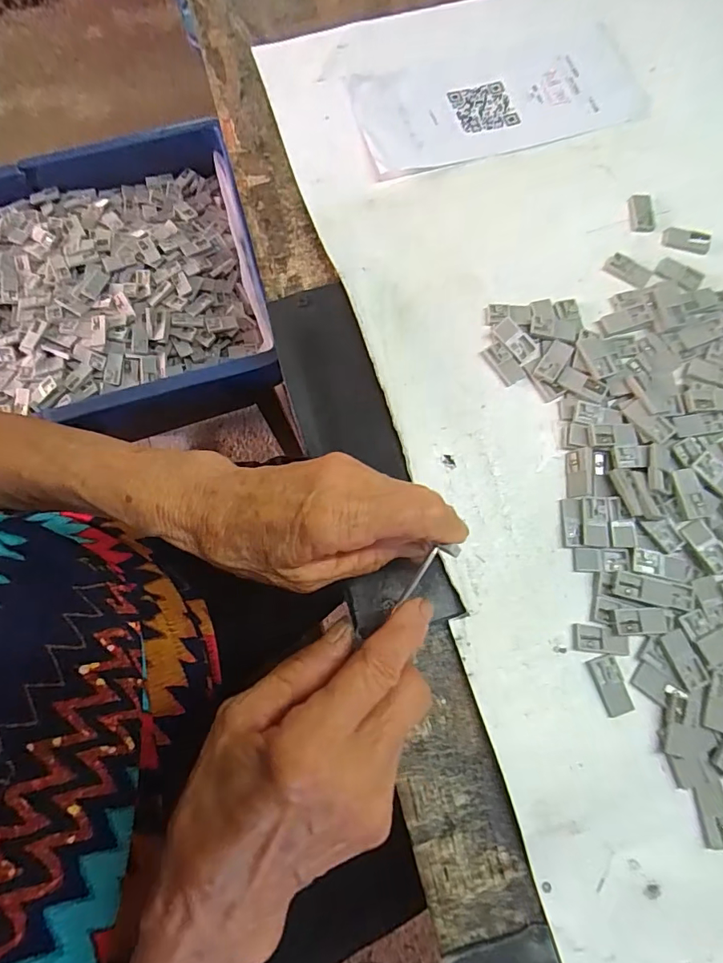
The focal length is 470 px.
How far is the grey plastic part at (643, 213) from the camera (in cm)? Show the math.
Opposite edges: (638, 194), (643, 233)
Actual span ≈ 2.6 cm
Span in the image = √((643 − 638)² + (233 − 194)²) = 39 px
Depth = focal length × actual span / span in the image = 470 × 2.6 / 39 = 31.3 cm
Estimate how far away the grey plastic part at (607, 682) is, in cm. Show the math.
Opposite edges: (598, 657), (623, 715)
Actual span ≈ 3.2 cm
Span in the image = √((623 − 598)² + (715 − 657)²) = 63 px
Depth = focal length × actual span / span in the image = 470 × 3.2 / 63 = 23.9 cm
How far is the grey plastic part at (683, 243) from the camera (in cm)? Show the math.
Opposite edges: (661, 236), (710, 246)
Actual span ≈ 3.3 cm
Span in the image = √((710 − 661)² + (246 − 236)²) = 50 px
Depth = focal length × actual span / span in the image = 470 × 3.3 / 50 = 31.0 cm
